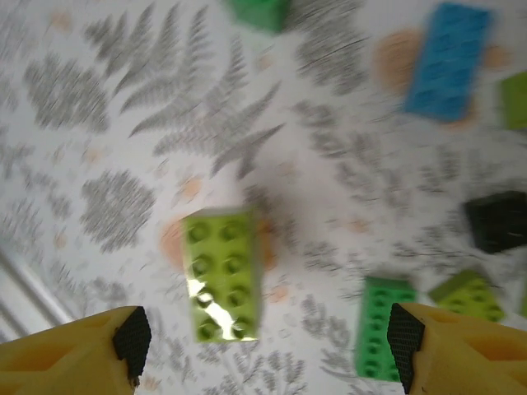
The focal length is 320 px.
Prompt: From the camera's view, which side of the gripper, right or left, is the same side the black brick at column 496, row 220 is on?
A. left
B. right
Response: B.

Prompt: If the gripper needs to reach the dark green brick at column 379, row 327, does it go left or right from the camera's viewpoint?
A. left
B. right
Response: B.

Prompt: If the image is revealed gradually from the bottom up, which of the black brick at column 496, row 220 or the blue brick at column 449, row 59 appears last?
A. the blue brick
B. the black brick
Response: A.

